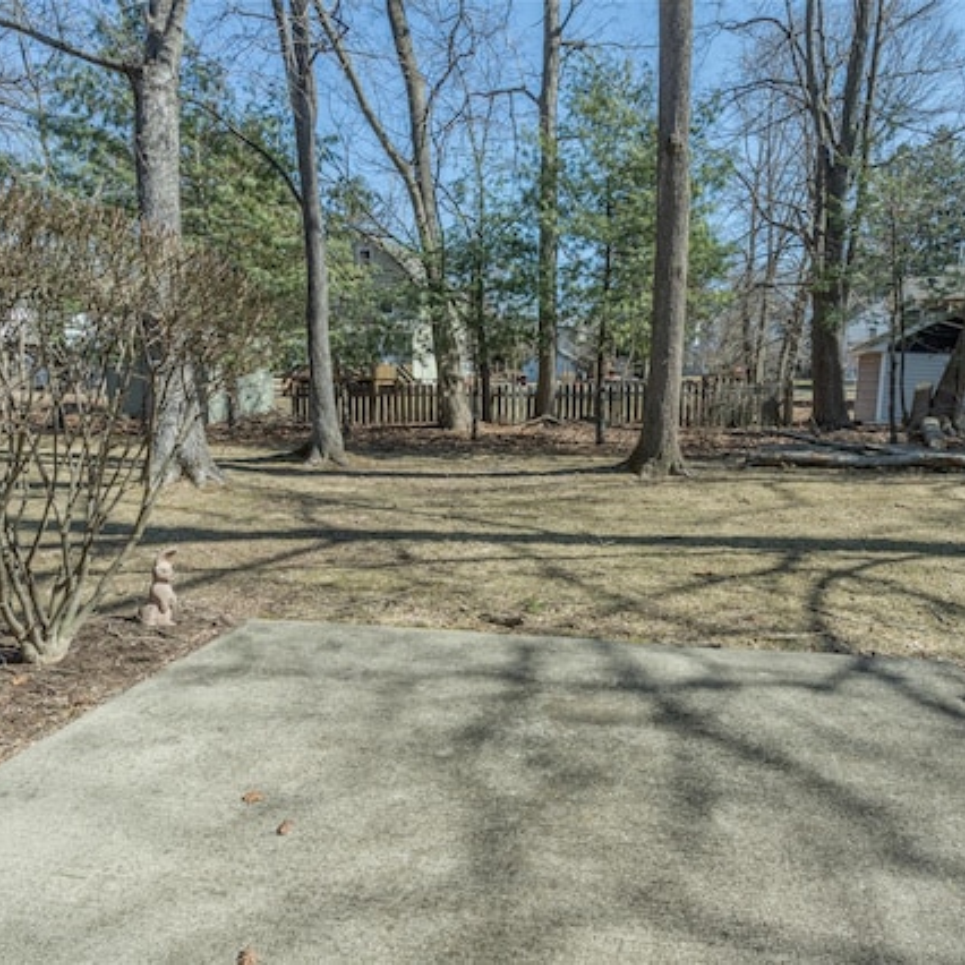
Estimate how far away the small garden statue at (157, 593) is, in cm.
377.5
